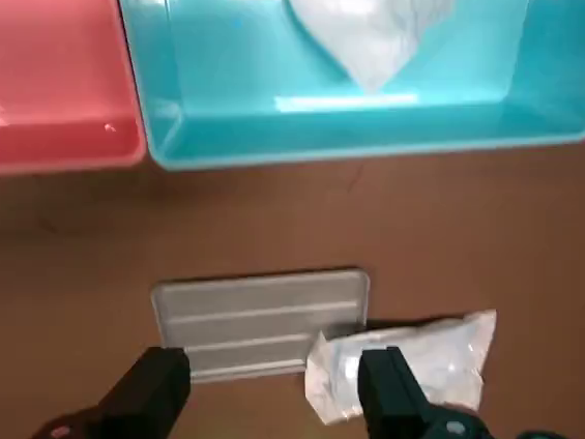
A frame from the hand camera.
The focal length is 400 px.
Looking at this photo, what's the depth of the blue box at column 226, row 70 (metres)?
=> around 0.350 m
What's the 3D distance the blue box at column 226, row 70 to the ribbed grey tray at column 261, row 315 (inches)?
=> around 10.3 in
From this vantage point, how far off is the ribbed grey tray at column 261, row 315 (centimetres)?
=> around 45.7 cm
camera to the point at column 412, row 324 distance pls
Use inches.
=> around 18.7 in
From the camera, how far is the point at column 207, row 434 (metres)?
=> around 0.542 m
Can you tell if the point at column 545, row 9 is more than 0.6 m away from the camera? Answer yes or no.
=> no
